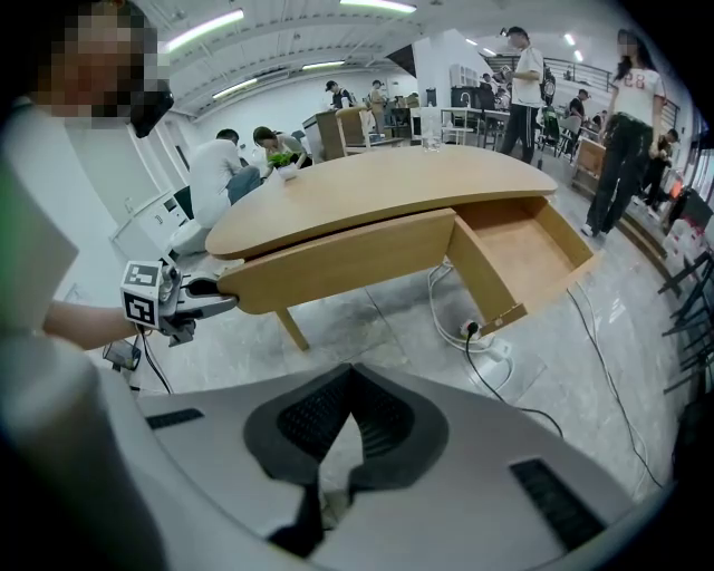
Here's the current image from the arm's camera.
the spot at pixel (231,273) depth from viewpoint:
23 cm
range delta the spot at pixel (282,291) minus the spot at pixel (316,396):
22 cm
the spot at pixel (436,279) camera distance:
68 cm
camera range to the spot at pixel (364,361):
52 cm
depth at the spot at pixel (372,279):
32 cm
